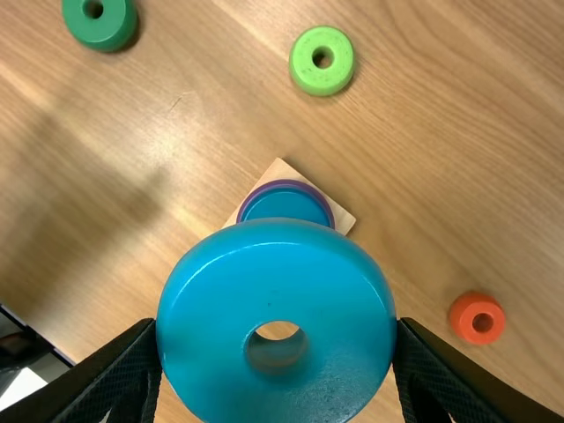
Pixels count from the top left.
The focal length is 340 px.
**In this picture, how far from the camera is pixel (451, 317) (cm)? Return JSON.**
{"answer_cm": 29.3}

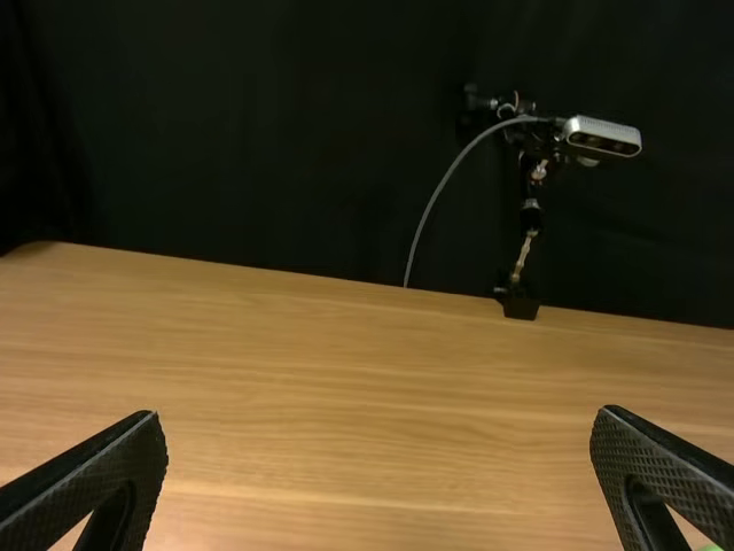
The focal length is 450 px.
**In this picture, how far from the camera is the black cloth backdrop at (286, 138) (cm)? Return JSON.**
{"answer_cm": 66.6}

